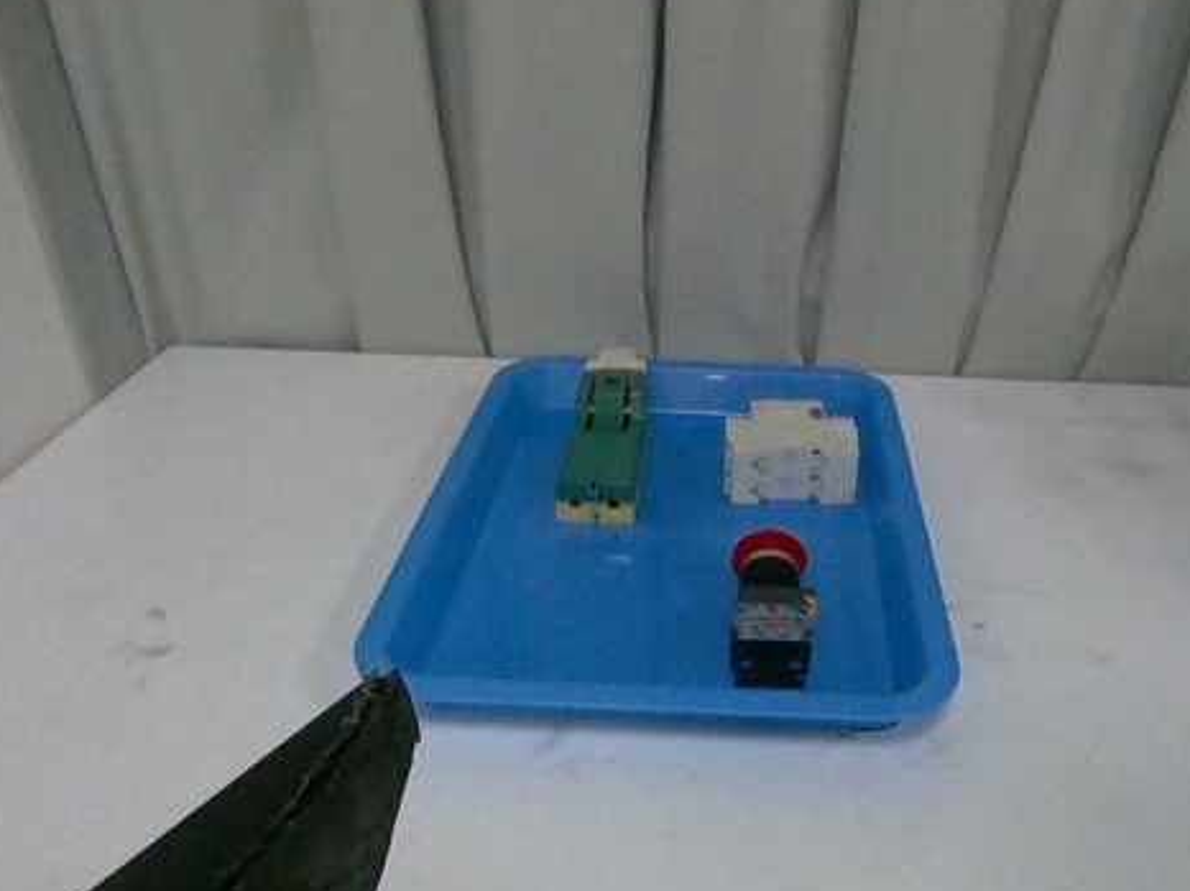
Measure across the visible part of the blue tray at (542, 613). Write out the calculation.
True span ≈ 26.2 cm
Edges: (416, 525), (931, 553)
Apparent span = √((931 - 416)² + (553 - 525)²) = 516 px
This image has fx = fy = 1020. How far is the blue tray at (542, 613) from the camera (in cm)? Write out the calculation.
Depth = focal length × true span / apparent span = 1020 × 26.2 / 516 = 51.8 cm
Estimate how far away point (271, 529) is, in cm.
56.7
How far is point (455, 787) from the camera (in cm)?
41.6
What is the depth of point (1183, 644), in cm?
50.9
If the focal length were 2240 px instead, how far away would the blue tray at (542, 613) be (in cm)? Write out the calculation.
Depth = focal length × true span / apparent span = 2240 × 26.2 / 516 = 113.7 cm
